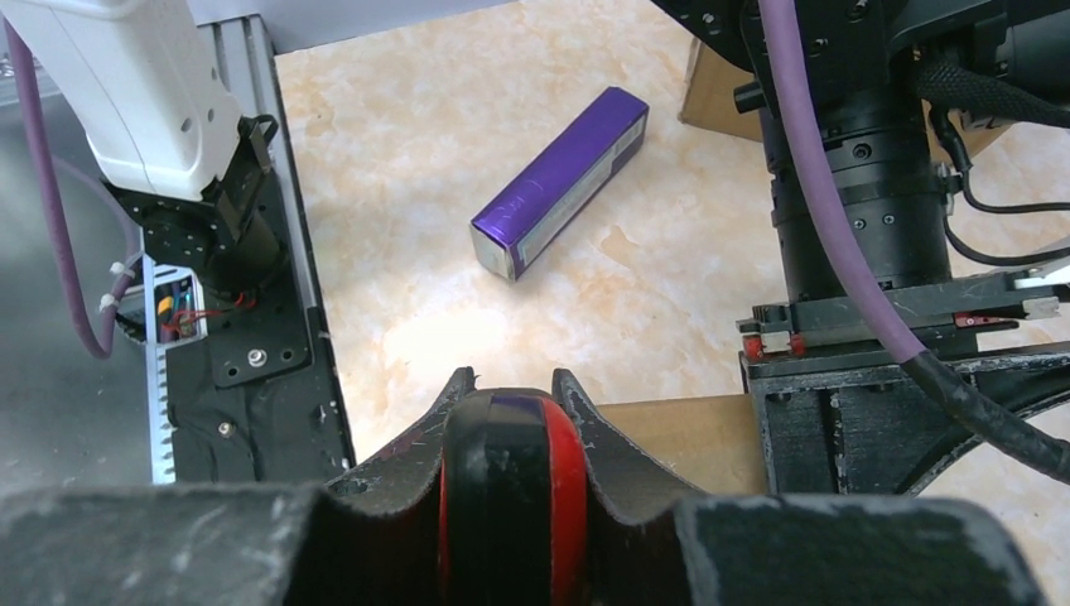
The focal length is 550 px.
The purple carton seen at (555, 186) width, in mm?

~58 mm

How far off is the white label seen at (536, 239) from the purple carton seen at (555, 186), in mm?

~43 mm

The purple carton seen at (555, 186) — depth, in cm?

~42.1 cm

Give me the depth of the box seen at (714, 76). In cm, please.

~45.8 cm

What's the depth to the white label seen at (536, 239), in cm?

~42.5 cm

